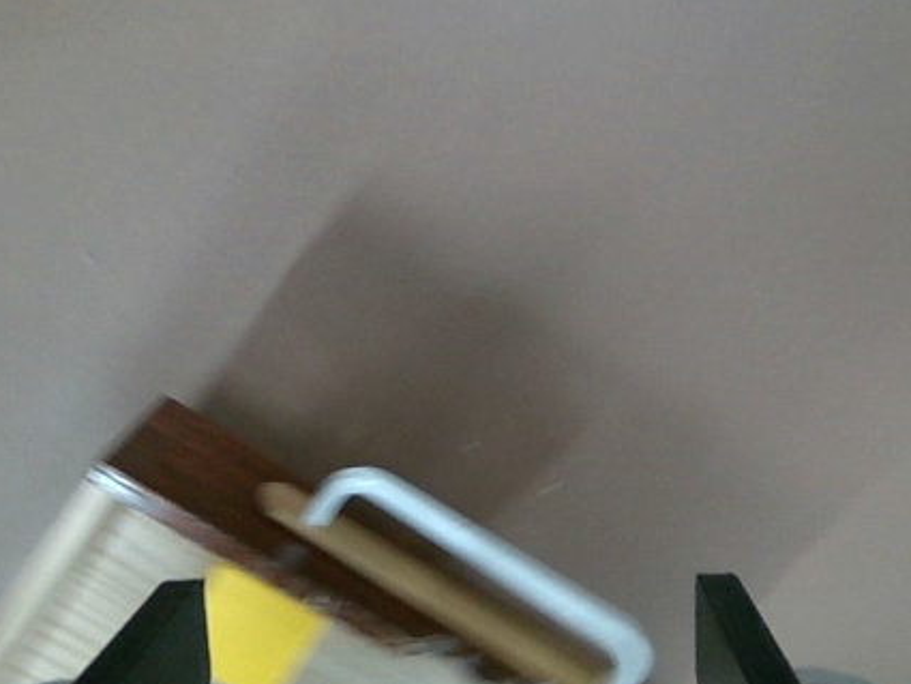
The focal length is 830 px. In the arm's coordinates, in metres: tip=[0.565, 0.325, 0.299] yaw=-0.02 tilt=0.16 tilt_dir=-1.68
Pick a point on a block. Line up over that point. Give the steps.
Block: pixel (262, 631)
Where the gripper would land: (489, 248)
Gap right in the picture ≈ -0.092 m
Gap up in the picture ≈ -0.126 m
Picture right, in the arm's axes = (cos(yaw), sin(yaw)) = (cos(-0.02), sin(-0.02)) = (1.000, -0.020)
Picture up, in the arm's axes = (-sin(yaw), cos(yaw)) = (0.020, 1.000)
Move = gap right × picture right + gap up × picture up = -0.092 × (1.000, -0.020) + (-0.126) × (0.020, 1.000) = (-0.095, -0.124) m
Target = tip + move = (0.565, 0.325) + (-0.095, -0.124) = (0.470, 0.201) m
Distance to move = √((-0.095)² + (-0.124)²) = 0.156 m
Already lined up (within 0.02 m)? 0.156 ≥ 0.02, so no
